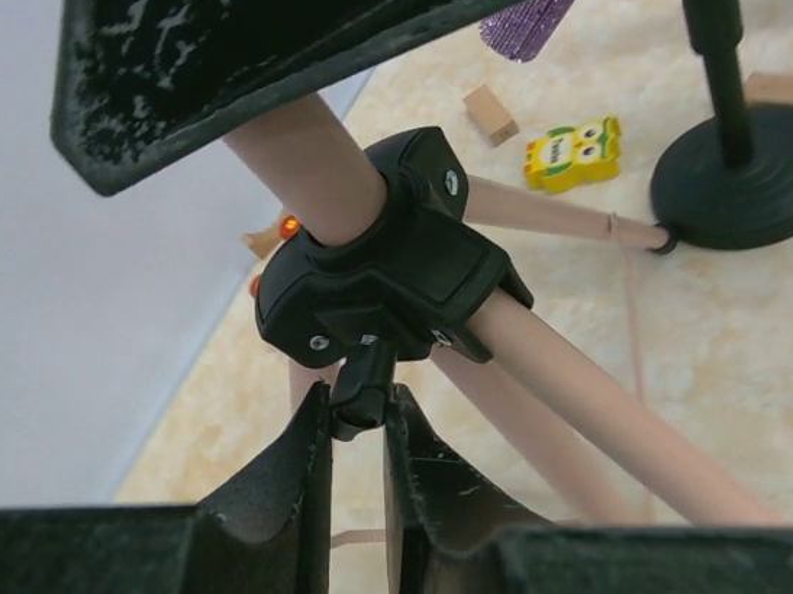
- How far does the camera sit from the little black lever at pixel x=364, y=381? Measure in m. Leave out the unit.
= 0.126
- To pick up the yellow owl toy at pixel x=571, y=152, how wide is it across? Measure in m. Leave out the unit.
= 0.070
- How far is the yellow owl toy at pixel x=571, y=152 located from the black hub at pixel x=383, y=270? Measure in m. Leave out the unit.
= 0.402
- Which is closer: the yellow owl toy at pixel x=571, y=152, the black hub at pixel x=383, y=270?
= black hub
